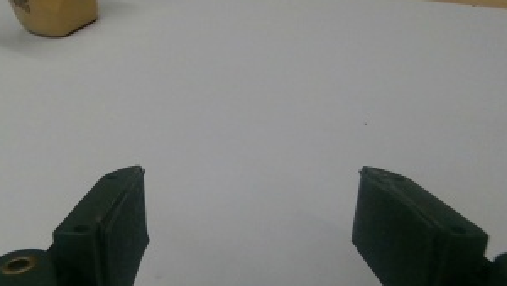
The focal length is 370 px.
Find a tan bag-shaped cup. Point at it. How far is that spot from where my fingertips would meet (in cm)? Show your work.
Where the fingertips would meet: at (248, 200), depth: about 11.2 cm
Tan bag-shaped cup: at (54, 0), depth: about 32.6 cm
Forward = object depth - fingertip depth = 32.6 - 11.2 = 21.4 cm
Right of the fingertips: about -15.6 cm
Down from the fingertips: about -16.6 cm
Total distance = sqrt(forward^2 + right^2 + down^2) = sqrt(21.4^2 + (-15.6)^2 + (-16.6)^2) = 31.3 cm
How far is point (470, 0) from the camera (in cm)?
34.6
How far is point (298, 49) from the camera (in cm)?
27.7
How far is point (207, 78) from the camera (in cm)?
26.1
